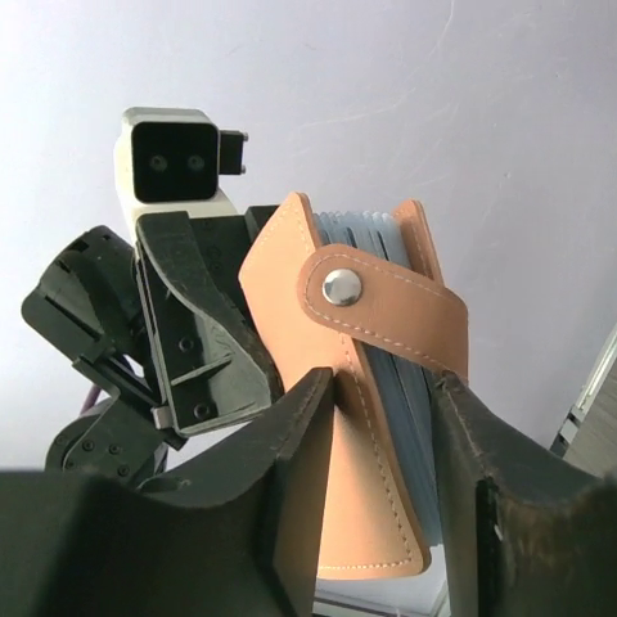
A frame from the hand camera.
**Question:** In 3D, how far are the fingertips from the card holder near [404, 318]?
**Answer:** 2cm.

